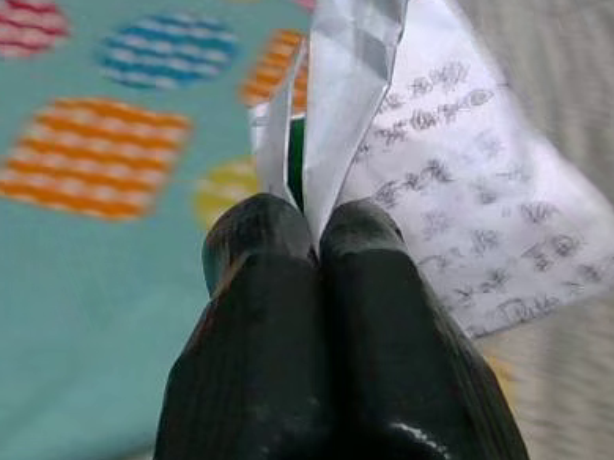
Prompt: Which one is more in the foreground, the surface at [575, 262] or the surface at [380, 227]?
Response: the surface at [380, 227]

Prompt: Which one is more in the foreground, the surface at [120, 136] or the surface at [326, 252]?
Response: the surface at [326, 252]

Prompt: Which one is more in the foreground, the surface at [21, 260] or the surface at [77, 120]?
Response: the surface at [21, 260]

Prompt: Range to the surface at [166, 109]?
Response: 573mm

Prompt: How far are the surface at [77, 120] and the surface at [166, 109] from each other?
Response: 79mm

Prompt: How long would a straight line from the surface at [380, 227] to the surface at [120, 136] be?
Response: 492mm

